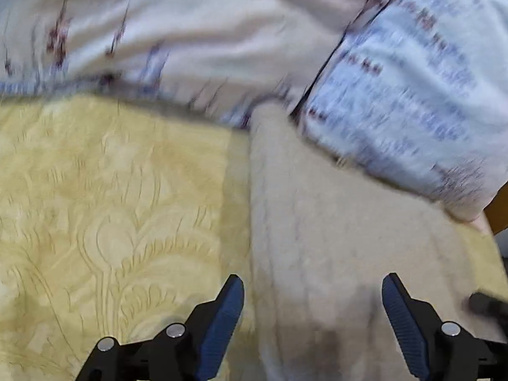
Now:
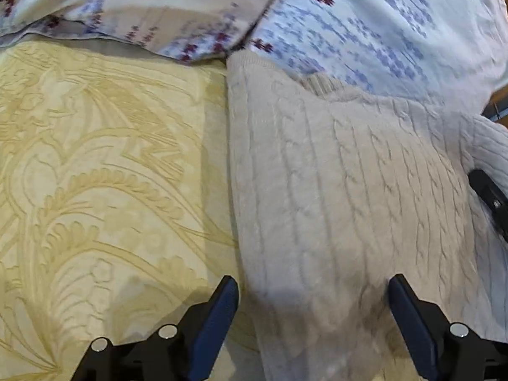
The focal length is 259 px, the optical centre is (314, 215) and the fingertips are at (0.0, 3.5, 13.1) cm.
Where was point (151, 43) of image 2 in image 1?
[211, 112]
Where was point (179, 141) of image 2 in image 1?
[245, 212]
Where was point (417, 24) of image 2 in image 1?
[458, 86]
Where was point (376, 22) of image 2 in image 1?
[421, 88]
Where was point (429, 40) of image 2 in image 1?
[470, 101]
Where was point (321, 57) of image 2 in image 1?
[372, 126]
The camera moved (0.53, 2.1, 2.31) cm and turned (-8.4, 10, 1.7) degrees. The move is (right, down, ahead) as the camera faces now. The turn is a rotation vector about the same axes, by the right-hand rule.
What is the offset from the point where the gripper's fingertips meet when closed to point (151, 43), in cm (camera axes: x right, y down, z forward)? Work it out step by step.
Same point in image 1: (211, 112)
Lens distortion: too large to triangulate
Depth by eye: about 13.4 cm
Right of the camera: about -12.4 cm
Down from the camera: about -13.0 cm
Offset = (right, down, depth) - fingertips = (-12.4, -13.0, 13.4) - (0.0, 3.5, 13.1) = (-12.4, -16.5, 0.3) cm
If I closed now, would that point be between the fingertips? no
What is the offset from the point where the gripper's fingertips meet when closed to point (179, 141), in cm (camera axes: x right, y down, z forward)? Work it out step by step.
Same point in image 1: (245, 212)
Lens distortion: too large to triangulate
Depth by eye: about 13.9 cm
Right of the camera: about -8.3 cm
Down from the camera: about -4.5 cm
Offset = (right, down, depth) - fingertips = (-8.3, -4.5, 13.9) - (0.0, 3.5, 13.1) = (-8.3, -8.0, 0.8) cm
If I closed now, would that point be between the fingertips? no
